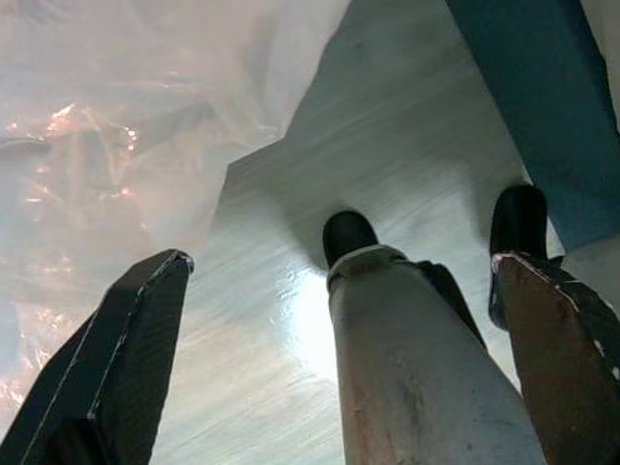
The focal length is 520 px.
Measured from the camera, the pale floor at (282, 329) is 66.1 cm away.
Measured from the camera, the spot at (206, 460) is 68.2 cm away.
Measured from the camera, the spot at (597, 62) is 43.4 cm away.
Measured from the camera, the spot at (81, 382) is 7.1 cm away.
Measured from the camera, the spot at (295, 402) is 67.8 cm away.
